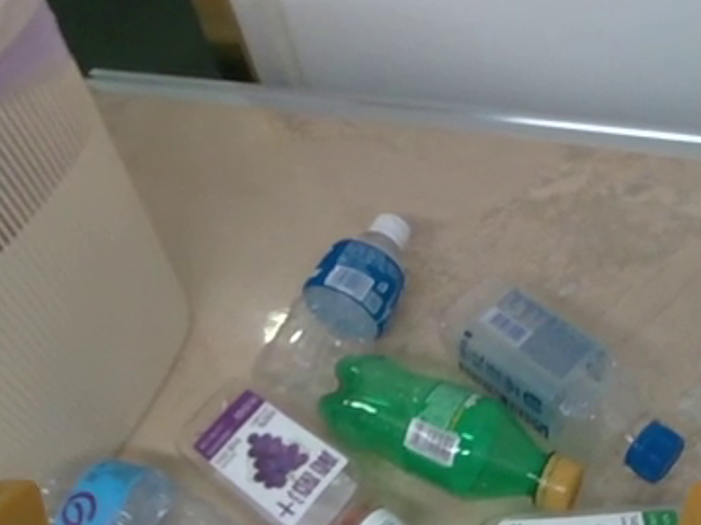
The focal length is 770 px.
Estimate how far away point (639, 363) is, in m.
0.504
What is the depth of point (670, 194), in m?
0.597
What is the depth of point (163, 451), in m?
0.540
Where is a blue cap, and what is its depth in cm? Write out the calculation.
Position in the image: (657, 449)
Edge pixels: (638, 475), (670, 428)
Size in the image = sqrt((670 - 638)^2 + (475 - 428)^2) = 57 px
Real size: about 3.2 cm
Depth = focal length * real size / size in the image = 770 * 3.2 / 57 = 43.2 cm
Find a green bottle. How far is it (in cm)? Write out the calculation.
Position in the image: (452, 436)
Edge pixels: (339, 387), (577, 491)
Size in the image = sqrt((577 - 339)^2 + (491 - 387)^2) = 260 px
Real size: about 15.2 cm
Depth = focal length * real size / size in the image = 770 * 15.2 / 260 = 45.0 cm
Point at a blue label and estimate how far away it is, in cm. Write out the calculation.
Position in the image: (356, 270)
Edge pixels: (325, 257), (397, 301)
Size in the image = sqrt((397 - 325)^2 + (301 - 257)^2) = 84 px
Real size: about 5.9 cm
Depth = focal length * real size / size in the image = 770 * 5.9 / 84 = 54.1 cm
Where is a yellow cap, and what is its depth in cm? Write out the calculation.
Position in the image: (561, 479)
Edge pixels: (549, 510), (569, 459)
Size in the image = sqrt((569 - 549)^2 + (510 - 459)^2) = 55 px
Real size: about 2.9 cm
Depth = focal length * real size / size in the image = 770 * 2.9 / 55 = 40.6 cm
